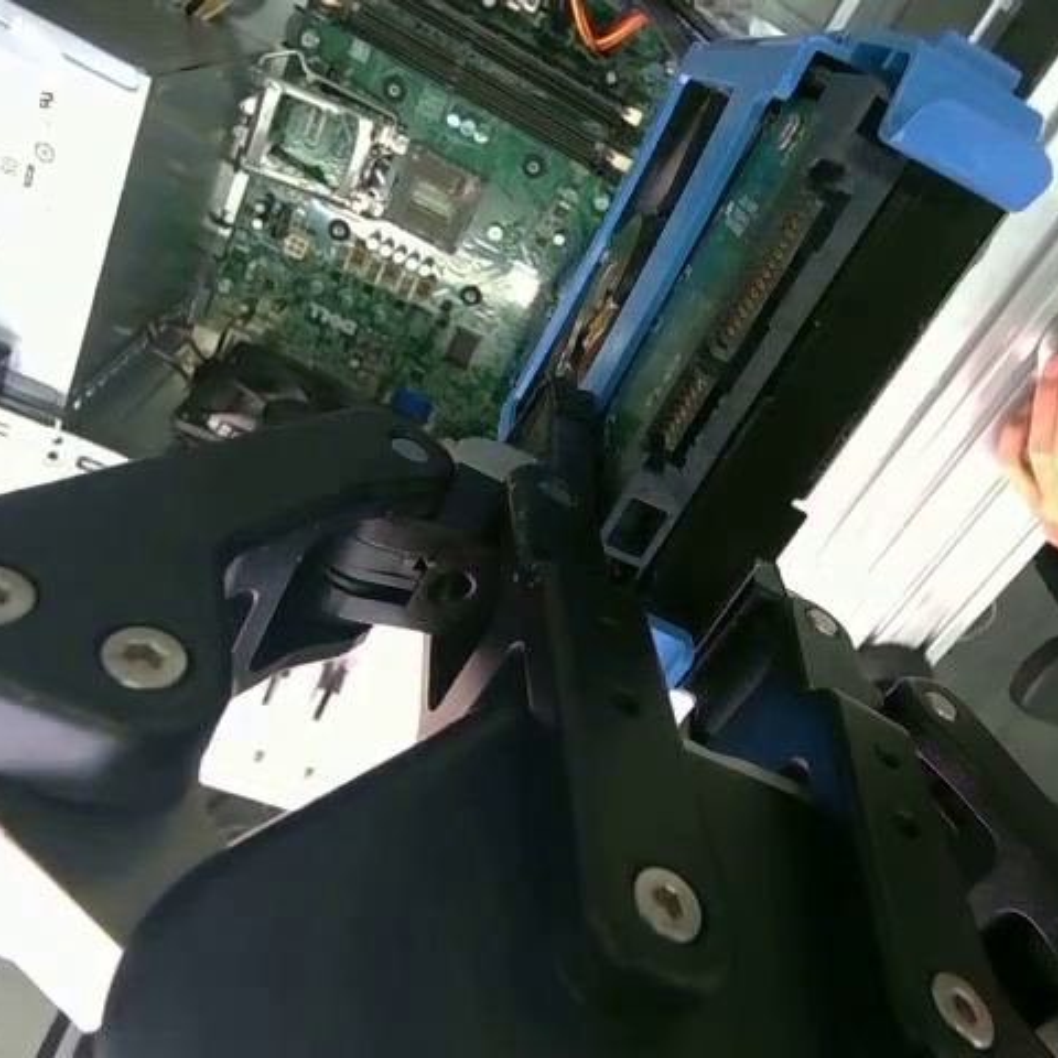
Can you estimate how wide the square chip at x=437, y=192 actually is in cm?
Approximately 4.2 cm.

